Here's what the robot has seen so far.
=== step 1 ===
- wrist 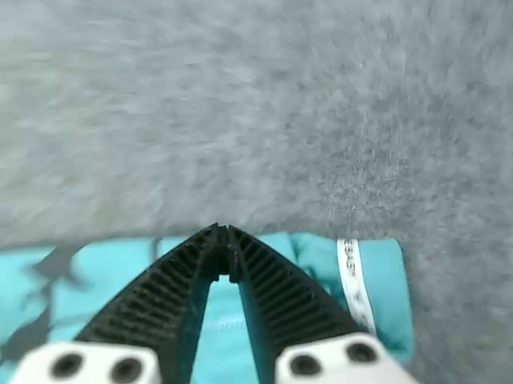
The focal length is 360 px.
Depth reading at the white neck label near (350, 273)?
16.4 cm.
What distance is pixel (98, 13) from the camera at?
18.5 cm.
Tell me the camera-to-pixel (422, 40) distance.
18.7 cm.
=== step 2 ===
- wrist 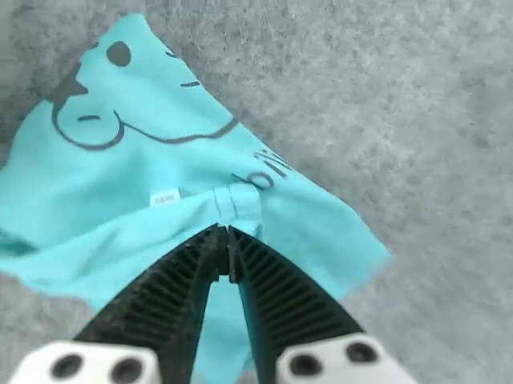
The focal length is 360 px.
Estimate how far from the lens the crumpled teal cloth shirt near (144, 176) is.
16.3 cm.
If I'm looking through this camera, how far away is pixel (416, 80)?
18.6 cm.
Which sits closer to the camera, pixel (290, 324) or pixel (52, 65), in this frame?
Pixel (290, 324).
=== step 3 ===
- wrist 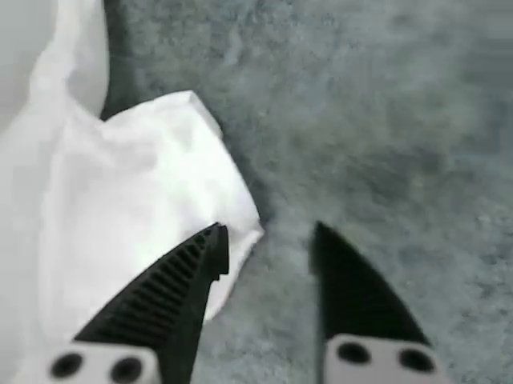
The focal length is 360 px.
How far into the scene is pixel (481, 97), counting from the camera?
12.1 cm.
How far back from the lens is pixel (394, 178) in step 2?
20.0 cm.
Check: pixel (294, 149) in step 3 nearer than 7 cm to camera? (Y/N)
N.
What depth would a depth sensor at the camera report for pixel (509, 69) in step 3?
11.6 cm.
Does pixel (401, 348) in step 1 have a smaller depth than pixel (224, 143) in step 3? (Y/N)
N.
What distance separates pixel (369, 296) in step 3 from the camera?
9.4 cm.
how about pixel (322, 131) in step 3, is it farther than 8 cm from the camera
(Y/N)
Y.
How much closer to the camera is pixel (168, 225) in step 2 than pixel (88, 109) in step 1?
2.6 cm.
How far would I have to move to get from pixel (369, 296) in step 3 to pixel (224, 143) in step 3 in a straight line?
7.0 cm.
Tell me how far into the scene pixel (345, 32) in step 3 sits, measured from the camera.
11.3 cm.
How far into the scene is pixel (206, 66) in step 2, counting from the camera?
17.1 cm.
